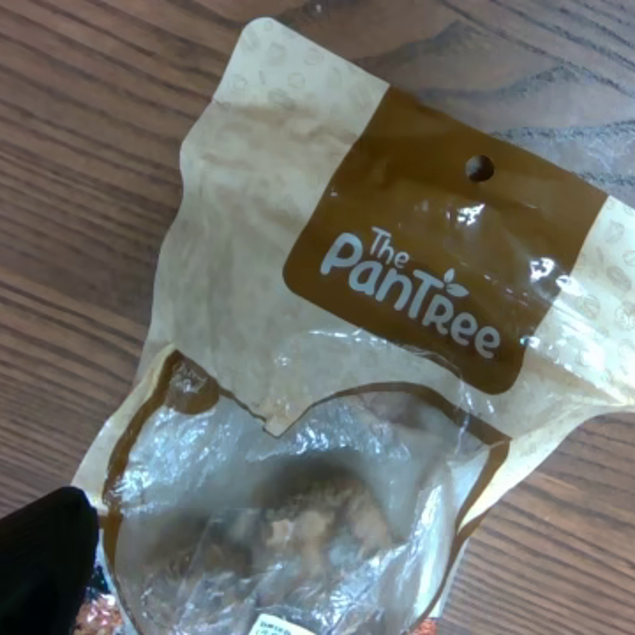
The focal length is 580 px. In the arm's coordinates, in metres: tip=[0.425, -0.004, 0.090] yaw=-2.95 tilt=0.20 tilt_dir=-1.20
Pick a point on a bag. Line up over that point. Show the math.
Bag: at (424, 302)
Going straight down, the gripper lands at: (393, 378)
Error right in the picture ≈ 0.008 m
Error up in the picture ≈ 0.022 m
Picture right, in the arm's axes = (cos(yaw), sin(yaw)) = (cos(-2.95), sin(-2.95)) = (-0.982, -0.190)
Picture up, in the arm's axes = (-sin(yaw), cos(yaw)) = (0.190, -0.982)
Move = error right × picture right + error up × picture up = 0.008 × (-0.982, -0.190) + 0.022 × (0.190, -0.982) = (-0.004, -0.023) m
Goal = tip + move = (0.425, -0.004) + (-0.004, -0.023) = (0.421, -0.027) m
Length of the move = √((-0.004)² + (-0.023)²) = 0.023 m
Already lined up (within 0.02 m)? 0.023 ≥ 0.02, so no
